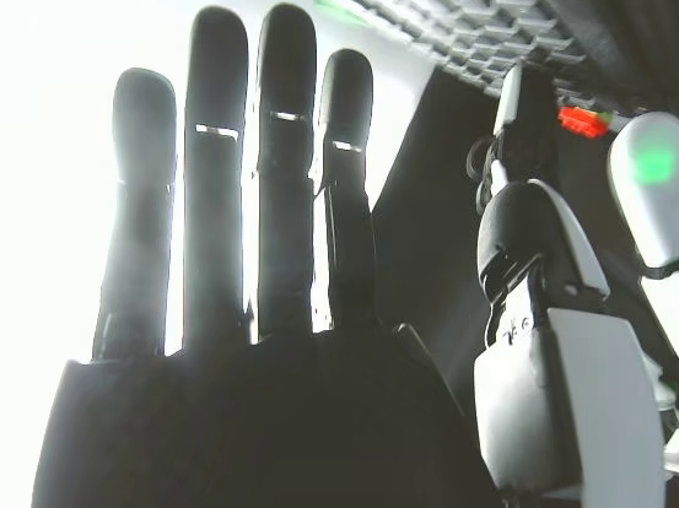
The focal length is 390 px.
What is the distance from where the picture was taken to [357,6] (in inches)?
7.48

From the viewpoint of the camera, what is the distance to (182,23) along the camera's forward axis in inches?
12.69

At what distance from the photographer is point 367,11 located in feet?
0.64

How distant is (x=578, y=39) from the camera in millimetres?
144

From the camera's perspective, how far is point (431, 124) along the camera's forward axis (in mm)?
467

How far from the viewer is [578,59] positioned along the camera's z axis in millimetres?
165

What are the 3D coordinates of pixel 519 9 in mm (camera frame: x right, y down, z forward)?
(63, -86, 137)

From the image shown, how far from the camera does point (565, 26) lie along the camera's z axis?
137 millimetres

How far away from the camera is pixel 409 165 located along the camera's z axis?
18.50 inches

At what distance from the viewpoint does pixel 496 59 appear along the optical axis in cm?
20.4
